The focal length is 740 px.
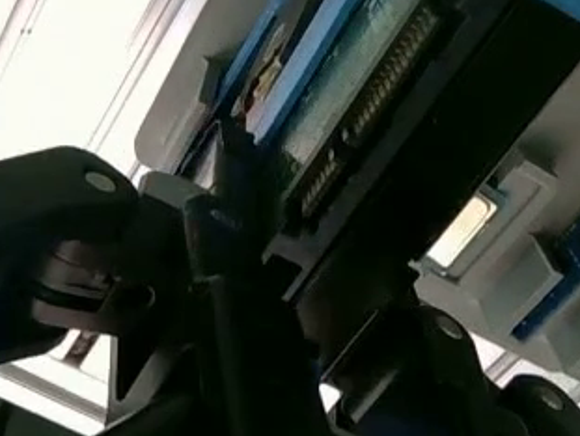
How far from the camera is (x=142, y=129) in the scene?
0.869 ft

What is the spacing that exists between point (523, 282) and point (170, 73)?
0.493 feet

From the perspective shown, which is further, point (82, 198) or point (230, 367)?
point (82, 198)

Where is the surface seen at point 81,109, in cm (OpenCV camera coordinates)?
(-7.6, -4.0, 26.7)

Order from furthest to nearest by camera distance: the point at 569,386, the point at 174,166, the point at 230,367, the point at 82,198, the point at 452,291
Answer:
the point at 569,386
the point at 452,291
the point at 174,166
the point at 82,198
the point at 230,367

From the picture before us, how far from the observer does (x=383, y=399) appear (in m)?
0.117

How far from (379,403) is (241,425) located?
0.048m

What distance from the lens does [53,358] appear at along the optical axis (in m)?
0.324

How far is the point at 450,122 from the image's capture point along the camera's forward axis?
0.336ft

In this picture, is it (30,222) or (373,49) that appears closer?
(30,222)

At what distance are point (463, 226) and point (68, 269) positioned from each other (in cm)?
19.3

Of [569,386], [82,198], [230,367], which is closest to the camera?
[230,367]

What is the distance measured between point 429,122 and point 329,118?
0.026 meters

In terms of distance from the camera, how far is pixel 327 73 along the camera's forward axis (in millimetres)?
142

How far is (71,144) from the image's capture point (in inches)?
10.79

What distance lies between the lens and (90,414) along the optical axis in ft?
1.120

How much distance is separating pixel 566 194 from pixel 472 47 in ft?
0.645

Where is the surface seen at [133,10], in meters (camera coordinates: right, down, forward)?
(-0.053, -0.070, 0.250)

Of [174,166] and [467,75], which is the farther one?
[174,166]

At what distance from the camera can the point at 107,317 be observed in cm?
10.7

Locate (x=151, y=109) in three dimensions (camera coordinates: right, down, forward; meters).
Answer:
(-0.049, -0.038, 0.261)

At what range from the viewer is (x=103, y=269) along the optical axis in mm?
106
